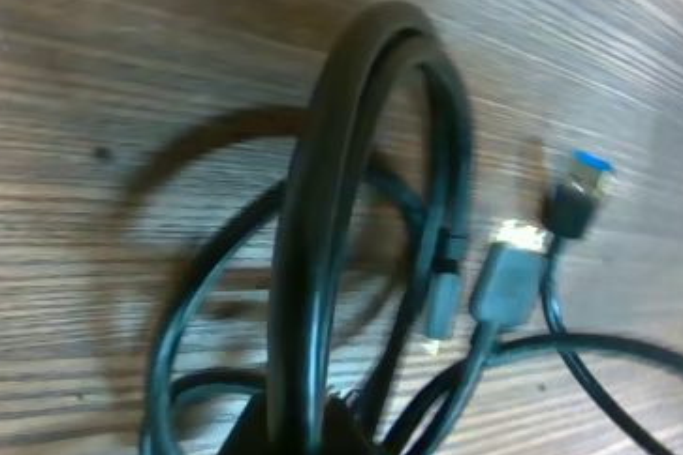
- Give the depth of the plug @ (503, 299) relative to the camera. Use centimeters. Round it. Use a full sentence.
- The plug @ (503, 299) is at a depth of 19cm.
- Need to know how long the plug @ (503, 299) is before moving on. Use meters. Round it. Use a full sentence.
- The physical length of the plug @ (503, 299) comes to roughly 0.04m.
